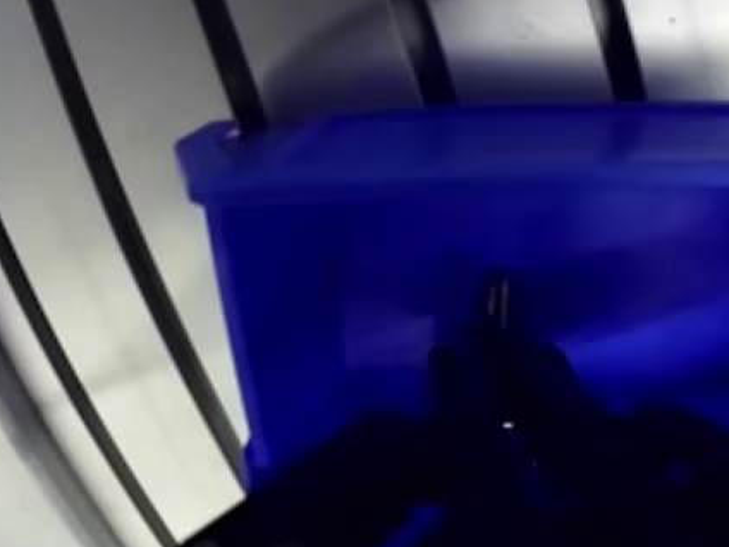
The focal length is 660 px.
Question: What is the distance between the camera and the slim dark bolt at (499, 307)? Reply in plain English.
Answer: Relative to the camera, the slim dark bolt at (499, 307) sits at a depth of 17.5 centimetres.

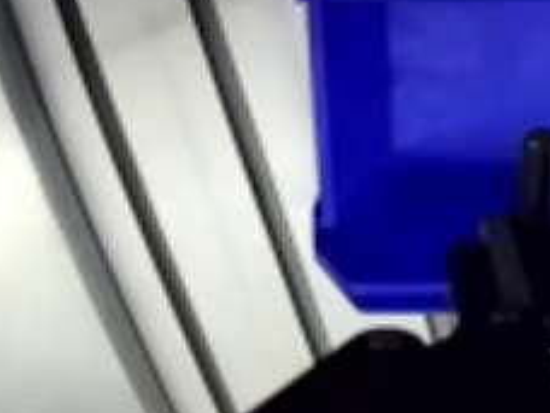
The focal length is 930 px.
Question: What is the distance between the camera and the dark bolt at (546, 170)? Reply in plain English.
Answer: Relative to the camera, the dark bolt at (546, 170) sits at a depth of 16.3 centimetres.

